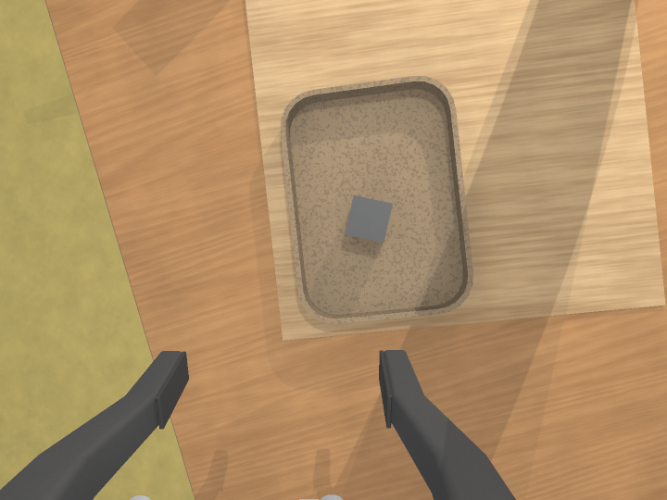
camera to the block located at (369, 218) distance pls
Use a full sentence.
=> In camera coordinates, the block located at (369, 218) has a depth of 0.401 metres.
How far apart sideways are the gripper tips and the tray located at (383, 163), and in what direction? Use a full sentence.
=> Centering the tool tip on the tray located at (383, 163) calls for a sideways translation of 0.062 metres to the right.
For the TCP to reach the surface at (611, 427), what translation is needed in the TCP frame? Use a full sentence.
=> In the tool frame, the surface at (611, 427) is offset from the fingertips by 0.259 metres to the right, 0.188 metres down and 0.212 metres forward.
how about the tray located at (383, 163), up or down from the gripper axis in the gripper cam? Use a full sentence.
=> In my own camera frame, to point at the tray located at (383, 163) I have to go up.
